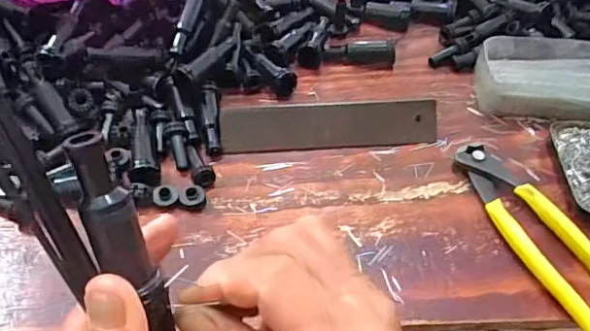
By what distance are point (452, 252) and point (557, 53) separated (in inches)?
9.11

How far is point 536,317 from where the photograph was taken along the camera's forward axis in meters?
0.35

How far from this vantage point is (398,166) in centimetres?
42.8

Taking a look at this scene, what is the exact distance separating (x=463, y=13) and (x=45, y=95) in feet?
1.28

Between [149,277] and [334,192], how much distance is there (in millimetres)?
228

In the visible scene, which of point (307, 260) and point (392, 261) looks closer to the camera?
point (307, 260)

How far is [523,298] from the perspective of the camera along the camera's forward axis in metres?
0.36

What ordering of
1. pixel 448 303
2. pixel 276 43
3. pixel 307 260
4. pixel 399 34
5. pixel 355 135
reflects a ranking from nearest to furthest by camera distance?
pixel 307 260, pixel 448 303, pixel 355 135, pixel 276 43, pixel 399 34

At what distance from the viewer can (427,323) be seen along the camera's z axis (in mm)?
351

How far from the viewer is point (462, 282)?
1.210ft

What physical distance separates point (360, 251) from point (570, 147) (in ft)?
0.63

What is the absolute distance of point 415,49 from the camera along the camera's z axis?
526 millimetres

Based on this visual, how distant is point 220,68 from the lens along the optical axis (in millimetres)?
464

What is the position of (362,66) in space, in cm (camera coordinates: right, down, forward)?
(6.2, -9.1, 50.1)

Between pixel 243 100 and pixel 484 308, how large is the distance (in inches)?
10.11

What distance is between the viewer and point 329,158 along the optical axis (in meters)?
0.43

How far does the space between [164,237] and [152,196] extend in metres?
0.16

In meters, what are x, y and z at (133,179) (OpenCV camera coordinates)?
(-0.119, 0.010, 0.401)

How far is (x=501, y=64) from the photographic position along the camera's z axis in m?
0.48

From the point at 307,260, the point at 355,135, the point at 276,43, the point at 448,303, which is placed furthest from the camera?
the point at 276,43

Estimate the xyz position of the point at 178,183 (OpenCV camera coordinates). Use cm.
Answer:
(-9.0, 1.4, 41.7)

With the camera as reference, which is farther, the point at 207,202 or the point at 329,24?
the point at 329,24
